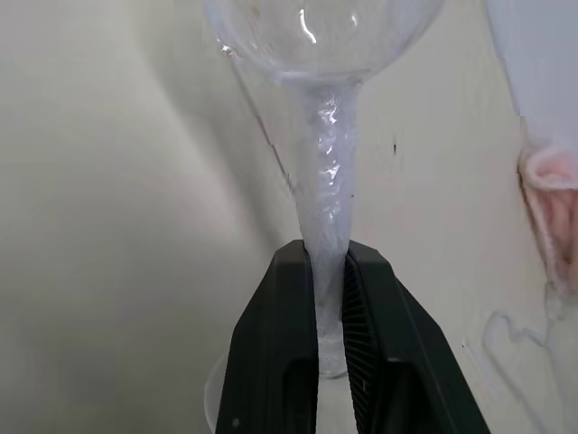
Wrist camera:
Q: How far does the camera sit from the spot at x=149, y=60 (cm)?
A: 10.8 cm.
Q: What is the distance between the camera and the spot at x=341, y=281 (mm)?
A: 83 mm.
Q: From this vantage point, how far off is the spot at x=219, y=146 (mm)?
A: 124 mm.
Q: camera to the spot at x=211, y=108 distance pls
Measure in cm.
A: 12.3 cm.
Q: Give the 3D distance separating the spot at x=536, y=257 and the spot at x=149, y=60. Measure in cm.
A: 51.5 cm.
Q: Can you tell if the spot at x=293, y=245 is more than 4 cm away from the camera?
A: Yes.
